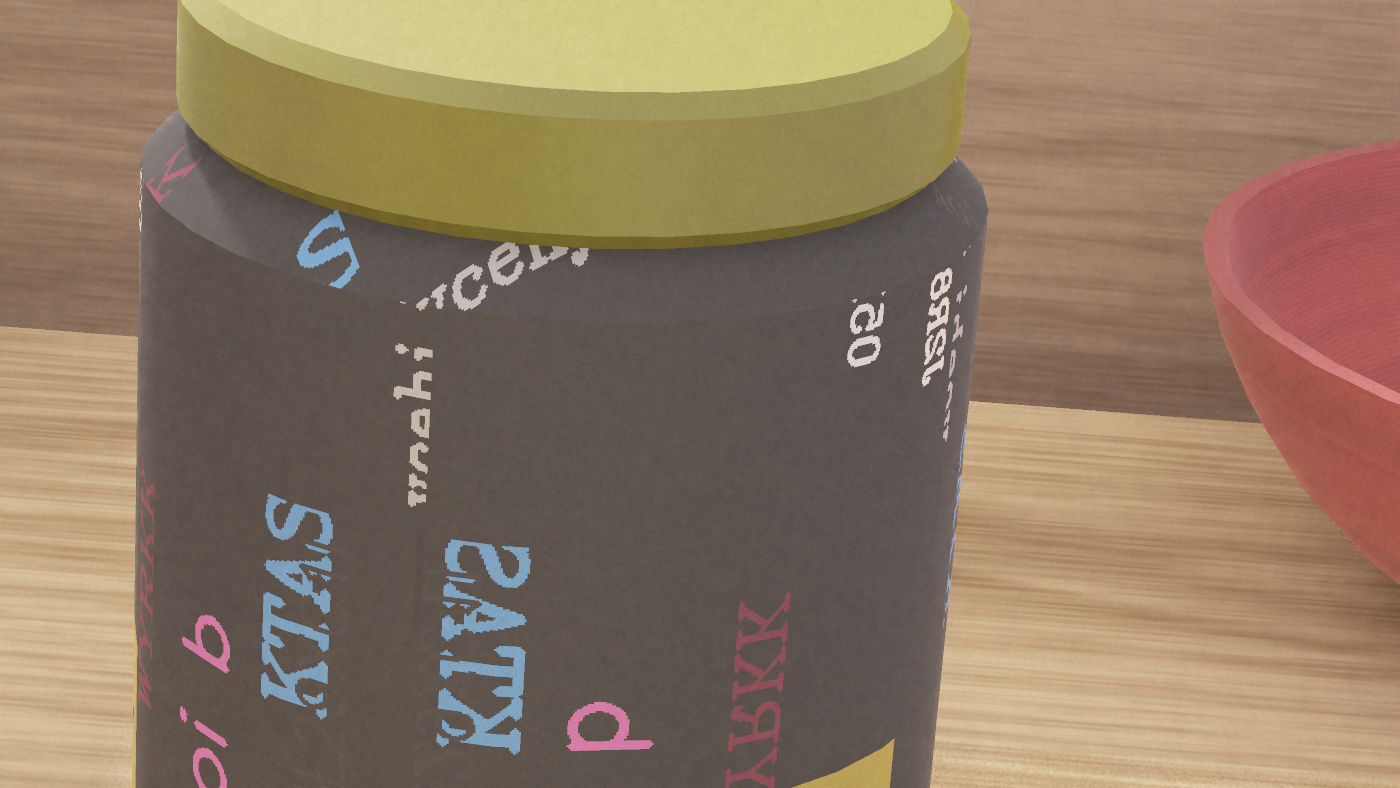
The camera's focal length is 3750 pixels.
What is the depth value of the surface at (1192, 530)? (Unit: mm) 523
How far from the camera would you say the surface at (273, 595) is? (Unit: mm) 355
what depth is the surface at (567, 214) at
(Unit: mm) 336
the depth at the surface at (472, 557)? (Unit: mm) 345
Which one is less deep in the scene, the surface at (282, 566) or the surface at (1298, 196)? surface at (282, 566)
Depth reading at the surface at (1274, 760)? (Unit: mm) 458
